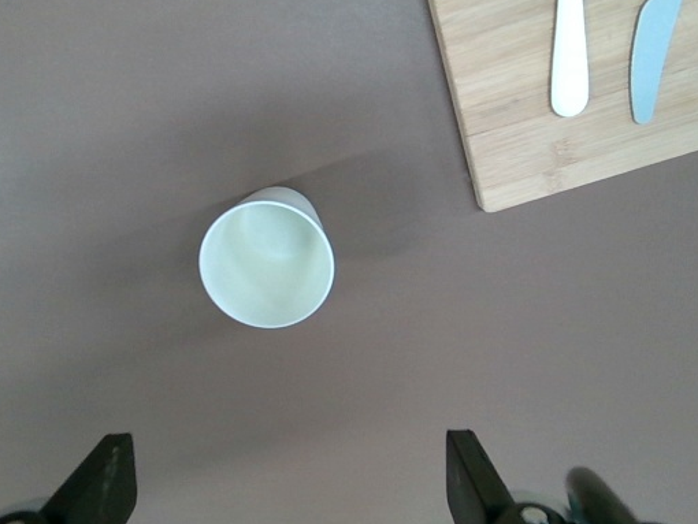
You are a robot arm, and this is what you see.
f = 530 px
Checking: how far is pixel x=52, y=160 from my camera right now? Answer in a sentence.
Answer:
From the viewpoint of this photo, pixel x=52, y=160 is 34.7 centimeters away.
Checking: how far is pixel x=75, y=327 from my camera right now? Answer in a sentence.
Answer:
From the viewpoint of this photo, pixel x=75, y=327 is 39.1 centimeters away.
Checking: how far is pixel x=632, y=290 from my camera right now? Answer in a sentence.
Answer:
From the viewpoint of this photo, pixel x=632, y=290 is 40.5 centimeters away.
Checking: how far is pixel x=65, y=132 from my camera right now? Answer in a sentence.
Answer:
From the viewpoint of this photo, pixel x=65, y=132 is 34.1 centimeters away.
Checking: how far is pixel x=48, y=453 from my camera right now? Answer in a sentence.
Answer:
From the viewpoint of this photo, pixel x=48, y=453 is 43.0 centimeters away.
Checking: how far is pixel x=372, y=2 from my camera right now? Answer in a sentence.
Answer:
From the viewpoint of this photo, pixel x=372, y=2 is 32.5 centimeters away.
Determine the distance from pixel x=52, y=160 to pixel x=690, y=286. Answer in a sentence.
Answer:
The actual distance between pixel x=52, y=160 and pixel x=690, y=286 is close to 46.9 centimeters.
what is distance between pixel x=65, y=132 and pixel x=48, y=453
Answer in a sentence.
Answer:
The Euclidean distance from pixel x=65, y=132 to pixel x=48, y=453 measures 26.9 centimeters.
